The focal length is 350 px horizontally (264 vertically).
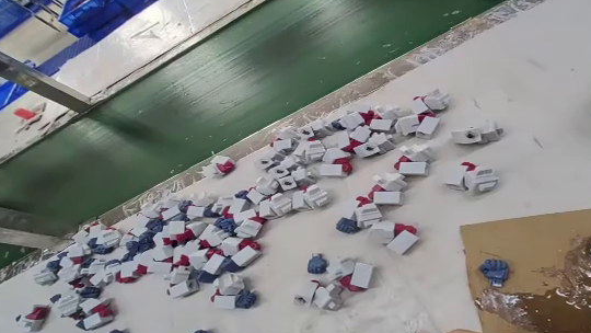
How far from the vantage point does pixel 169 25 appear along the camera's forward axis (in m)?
0.869

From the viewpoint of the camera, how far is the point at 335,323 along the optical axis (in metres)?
0.267

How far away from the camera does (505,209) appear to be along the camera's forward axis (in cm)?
25.3

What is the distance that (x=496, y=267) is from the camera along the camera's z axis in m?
0.222

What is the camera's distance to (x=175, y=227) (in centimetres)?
39.3

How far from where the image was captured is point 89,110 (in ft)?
2.702

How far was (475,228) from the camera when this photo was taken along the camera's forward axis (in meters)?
0.256

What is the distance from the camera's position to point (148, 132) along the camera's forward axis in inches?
29.56

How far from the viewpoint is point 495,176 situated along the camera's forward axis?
0.257 m

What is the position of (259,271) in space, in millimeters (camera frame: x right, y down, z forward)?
(-34, 138, 336)
